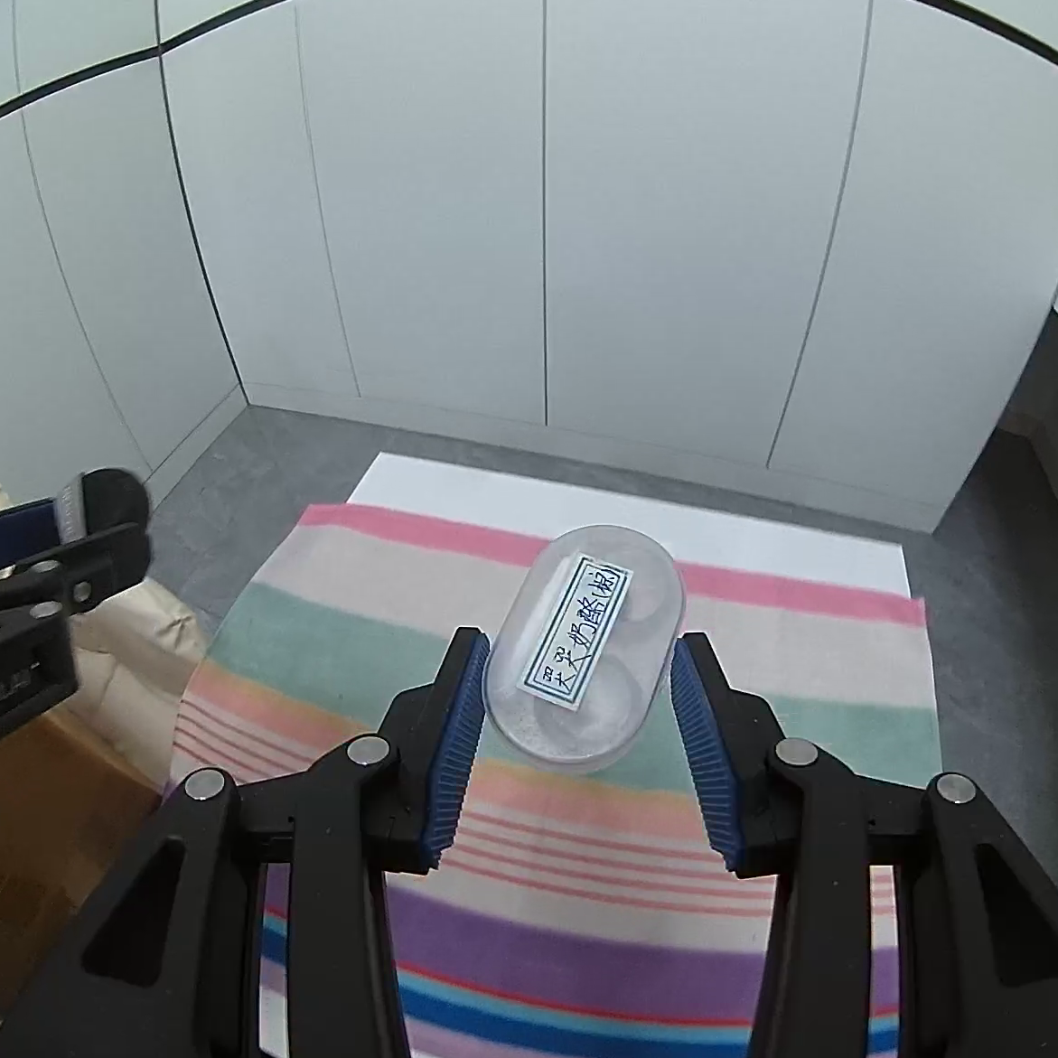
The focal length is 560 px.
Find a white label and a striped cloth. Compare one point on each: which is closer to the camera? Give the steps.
White label: at (569, 649), depth ≈ 11.6 cm
Striped cloth: at (579, 954), depth ≈ 25.8 cm
Compare the depths: 11.6 < 25.8
Closer: white label
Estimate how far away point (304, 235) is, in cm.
95.6
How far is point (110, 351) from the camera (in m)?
0.866
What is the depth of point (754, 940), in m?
0.259
